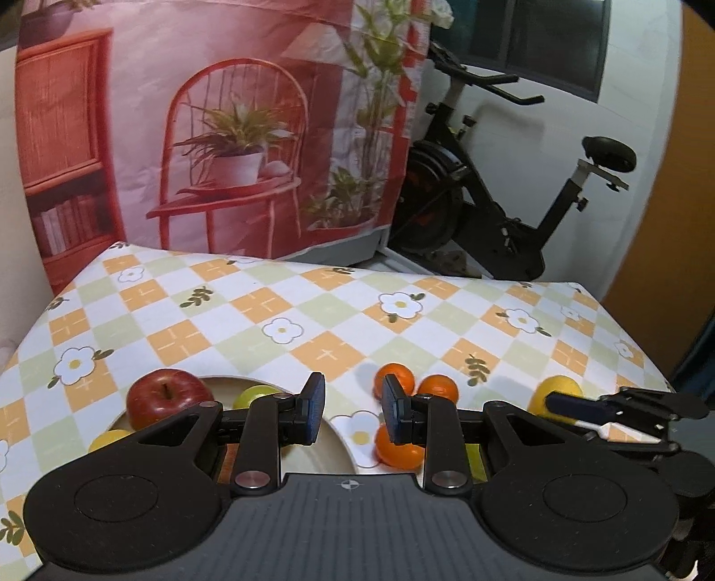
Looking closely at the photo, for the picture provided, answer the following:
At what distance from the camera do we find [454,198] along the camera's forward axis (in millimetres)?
1254

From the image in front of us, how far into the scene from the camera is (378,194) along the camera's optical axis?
1.229 m

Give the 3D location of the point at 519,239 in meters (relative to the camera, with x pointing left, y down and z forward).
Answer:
(-0.636, -0.236, 1.133)

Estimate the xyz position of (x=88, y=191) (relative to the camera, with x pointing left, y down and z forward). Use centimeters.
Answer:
(54.1, -22.8, 50.4)

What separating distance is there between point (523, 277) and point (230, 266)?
1111 millimetres

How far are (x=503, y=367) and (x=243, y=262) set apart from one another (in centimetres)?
37.8

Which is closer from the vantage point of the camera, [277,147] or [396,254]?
[277,147]

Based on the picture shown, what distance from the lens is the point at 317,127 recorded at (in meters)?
0.876

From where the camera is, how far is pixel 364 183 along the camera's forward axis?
1.149 metres

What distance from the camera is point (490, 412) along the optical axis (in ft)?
0.298

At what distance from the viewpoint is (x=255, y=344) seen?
33.5 cm

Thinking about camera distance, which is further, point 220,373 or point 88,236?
point 88,236

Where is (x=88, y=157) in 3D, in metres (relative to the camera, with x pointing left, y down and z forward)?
(0.526, -0.291, 0.468)

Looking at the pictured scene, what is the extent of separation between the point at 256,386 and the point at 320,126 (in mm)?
867

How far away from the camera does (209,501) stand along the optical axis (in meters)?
0.051

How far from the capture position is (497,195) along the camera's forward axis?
1374 millimetres

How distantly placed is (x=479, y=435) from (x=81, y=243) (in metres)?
0.783

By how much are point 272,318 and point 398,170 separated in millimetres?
1046

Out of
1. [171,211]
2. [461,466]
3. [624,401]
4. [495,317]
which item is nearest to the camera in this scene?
[461,466]

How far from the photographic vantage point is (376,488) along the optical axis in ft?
0.191

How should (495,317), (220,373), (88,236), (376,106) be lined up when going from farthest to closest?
(376,106)
(88,236)
(495,317)
(220,373)

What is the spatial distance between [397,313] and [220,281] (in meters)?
0.231

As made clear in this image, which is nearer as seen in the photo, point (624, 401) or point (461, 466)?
point (461, 466)
